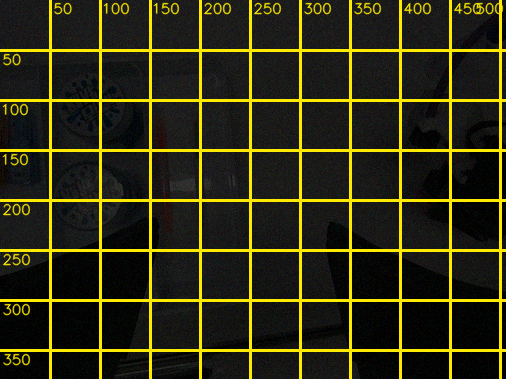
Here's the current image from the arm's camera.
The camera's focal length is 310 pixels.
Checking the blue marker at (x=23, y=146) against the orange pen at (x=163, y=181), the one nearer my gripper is the orange pen.
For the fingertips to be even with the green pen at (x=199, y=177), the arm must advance 16.0cm.
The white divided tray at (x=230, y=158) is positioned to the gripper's left.
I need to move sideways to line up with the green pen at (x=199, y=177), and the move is 5.7cm to the left.
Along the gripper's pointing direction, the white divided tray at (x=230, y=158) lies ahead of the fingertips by 17.4cm.
